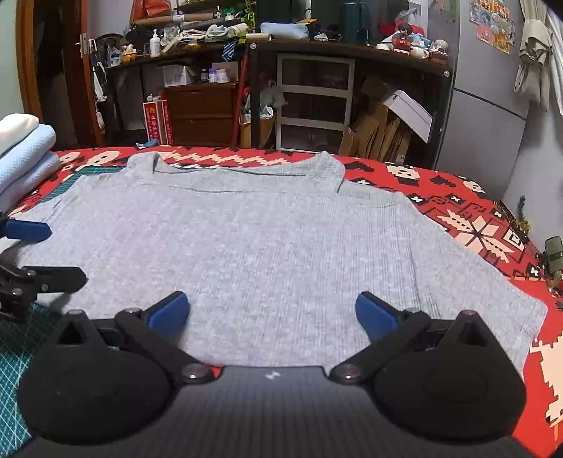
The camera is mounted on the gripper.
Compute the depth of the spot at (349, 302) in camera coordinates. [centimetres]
approx. 15.6 centimetres
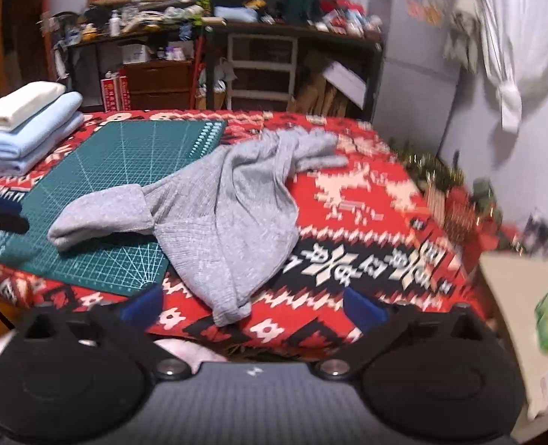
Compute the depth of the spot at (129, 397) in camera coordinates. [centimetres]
approx. 4.1 centimetres
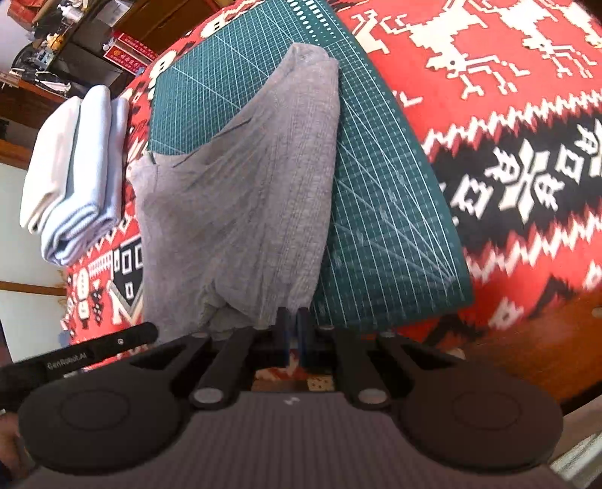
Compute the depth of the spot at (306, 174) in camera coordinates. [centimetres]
approx. 19.1 centimetres
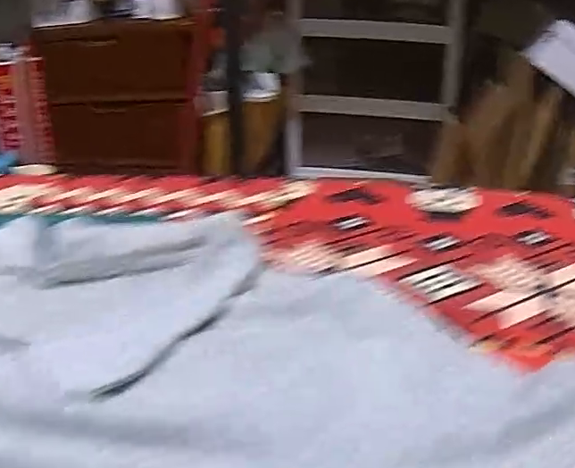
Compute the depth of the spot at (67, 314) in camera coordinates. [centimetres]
approx. 37.4 centimetres
